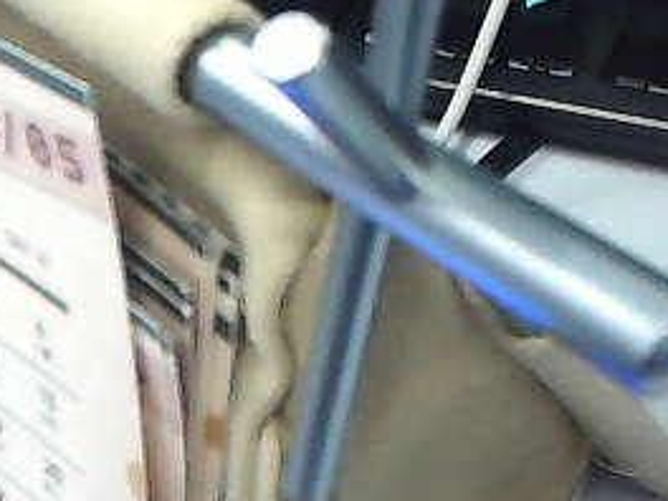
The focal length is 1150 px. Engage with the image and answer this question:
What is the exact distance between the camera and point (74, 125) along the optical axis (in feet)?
0.369

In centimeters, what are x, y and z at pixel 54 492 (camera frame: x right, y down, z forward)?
(-3.3, 2.8, 13.9)

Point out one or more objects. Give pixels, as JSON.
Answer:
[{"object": "tan fabric organiser", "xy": [436, 489]}]

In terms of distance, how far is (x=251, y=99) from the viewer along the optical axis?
9.4 cm

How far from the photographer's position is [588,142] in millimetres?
275

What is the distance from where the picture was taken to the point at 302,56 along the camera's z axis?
8.3 centimetres

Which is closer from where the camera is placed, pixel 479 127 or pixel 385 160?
pixel 385 160

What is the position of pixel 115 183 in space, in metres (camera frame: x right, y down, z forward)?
(-0.023, -0.007, 0.119)

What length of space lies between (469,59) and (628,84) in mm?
37

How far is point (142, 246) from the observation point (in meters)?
0.117

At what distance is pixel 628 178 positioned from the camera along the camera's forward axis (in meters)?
0.275

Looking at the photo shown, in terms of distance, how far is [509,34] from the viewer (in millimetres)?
269

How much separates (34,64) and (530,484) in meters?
0.096

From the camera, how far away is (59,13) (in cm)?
10.8
